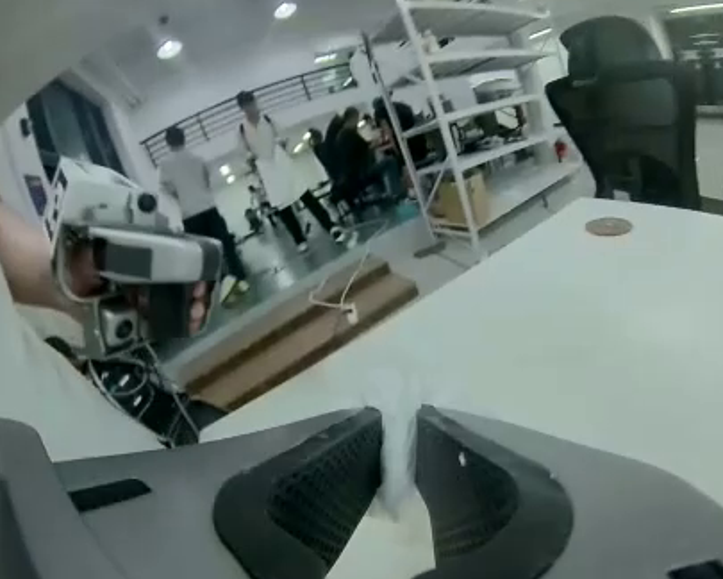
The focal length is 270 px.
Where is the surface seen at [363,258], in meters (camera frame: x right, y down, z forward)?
(0.013, -0.267, 2.303)

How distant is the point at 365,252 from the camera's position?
2396 mm

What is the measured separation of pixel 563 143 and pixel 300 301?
3528 mm

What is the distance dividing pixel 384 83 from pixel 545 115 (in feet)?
6.589

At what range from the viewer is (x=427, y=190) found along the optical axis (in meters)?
2.354

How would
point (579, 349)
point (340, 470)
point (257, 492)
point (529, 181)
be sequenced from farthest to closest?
1. point (529, 181)
2. point (579, 349)
3. point (340, 470)
4. point (257, 492)

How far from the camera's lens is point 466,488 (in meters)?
0.066

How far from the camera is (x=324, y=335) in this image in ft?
5.538

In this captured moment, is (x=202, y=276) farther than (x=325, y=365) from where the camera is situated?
No

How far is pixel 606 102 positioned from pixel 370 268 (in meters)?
1.742

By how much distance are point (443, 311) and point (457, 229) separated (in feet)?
6.998

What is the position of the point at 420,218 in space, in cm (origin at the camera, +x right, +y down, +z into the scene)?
(57.0, -69.3, 253.8)

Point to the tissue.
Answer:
(395,440)

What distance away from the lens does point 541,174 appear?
244.7cm

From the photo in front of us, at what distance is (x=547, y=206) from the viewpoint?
2094 mm

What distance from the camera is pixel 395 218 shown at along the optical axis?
270.7 centimetres

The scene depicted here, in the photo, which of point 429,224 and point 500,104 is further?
point 429,224

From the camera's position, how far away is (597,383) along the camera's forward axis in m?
0.126
